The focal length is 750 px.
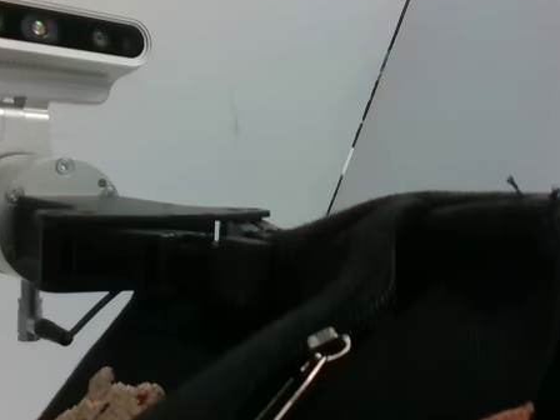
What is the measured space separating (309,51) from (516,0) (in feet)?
0.84

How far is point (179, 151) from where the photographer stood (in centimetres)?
88.4

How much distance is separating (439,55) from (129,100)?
1.291 ft

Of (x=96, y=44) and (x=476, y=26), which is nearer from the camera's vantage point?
(x=96, y=44)

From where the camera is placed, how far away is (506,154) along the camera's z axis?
0.80m

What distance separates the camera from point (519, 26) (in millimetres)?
867

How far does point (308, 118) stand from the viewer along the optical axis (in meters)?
0.97

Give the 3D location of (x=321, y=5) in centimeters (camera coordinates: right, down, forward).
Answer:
(5.4, -26.0, 96.9)

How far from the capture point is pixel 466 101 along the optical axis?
0.89 metres

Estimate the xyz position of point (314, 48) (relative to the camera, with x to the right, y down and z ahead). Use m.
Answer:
(0.044, -0.207, 0.969)

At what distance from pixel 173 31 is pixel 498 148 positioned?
38.5cm

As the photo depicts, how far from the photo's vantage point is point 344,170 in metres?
1.01

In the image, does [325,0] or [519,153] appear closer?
[519,153]

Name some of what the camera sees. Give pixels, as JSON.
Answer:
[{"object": "dark block", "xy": [149, 246]}, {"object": "zipper", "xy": [286, 401]}]

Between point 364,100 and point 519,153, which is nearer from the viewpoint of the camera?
point 519,153

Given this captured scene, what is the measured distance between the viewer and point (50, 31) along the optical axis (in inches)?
13.28

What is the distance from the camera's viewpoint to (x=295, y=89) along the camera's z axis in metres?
0.96

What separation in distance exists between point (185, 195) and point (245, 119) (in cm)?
12.1
